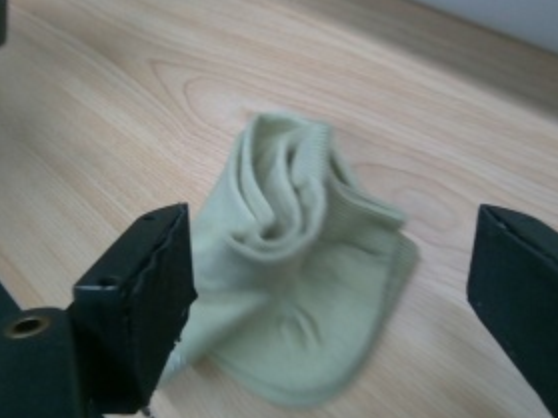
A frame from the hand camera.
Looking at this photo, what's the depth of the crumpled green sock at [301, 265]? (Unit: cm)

Estimated at 15.6 cm.

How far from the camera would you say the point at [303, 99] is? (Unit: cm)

Close to 19.1 cm.

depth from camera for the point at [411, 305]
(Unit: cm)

The point at [411, 305] sits about 14.5 cm away.

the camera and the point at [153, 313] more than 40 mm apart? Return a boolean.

true

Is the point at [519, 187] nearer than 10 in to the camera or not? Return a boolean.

true

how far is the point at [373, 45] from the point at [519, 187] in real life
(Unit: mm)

Roughly 88 mm in a straight line.

